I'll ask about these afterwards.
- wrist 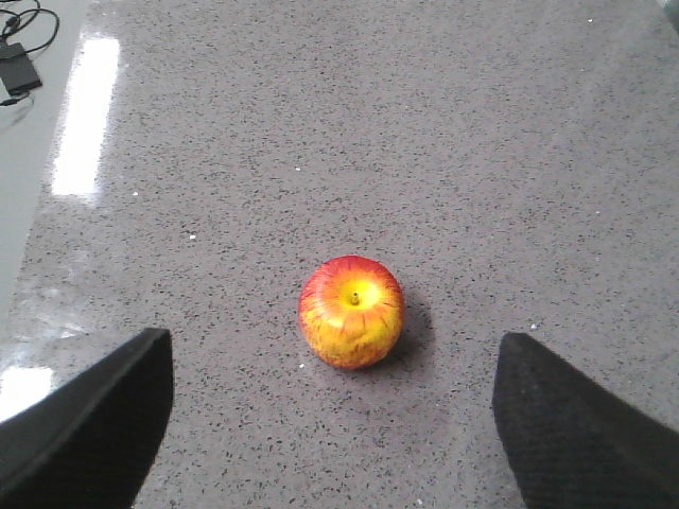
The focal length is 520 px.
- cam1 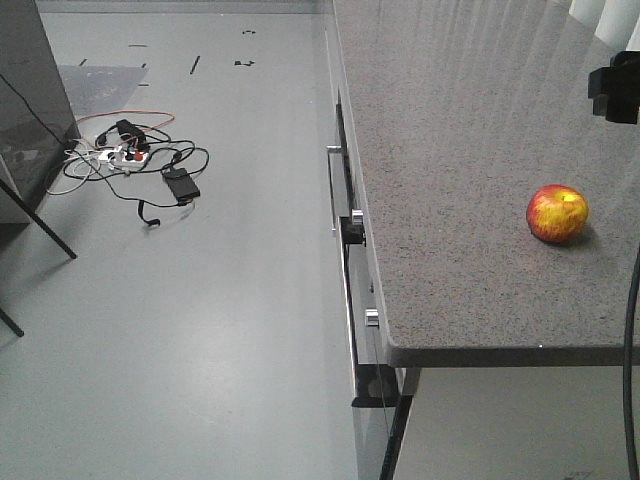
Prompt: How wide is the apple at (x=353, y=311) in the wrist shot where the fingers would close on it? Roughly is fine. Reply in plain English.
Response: 70 millimetres

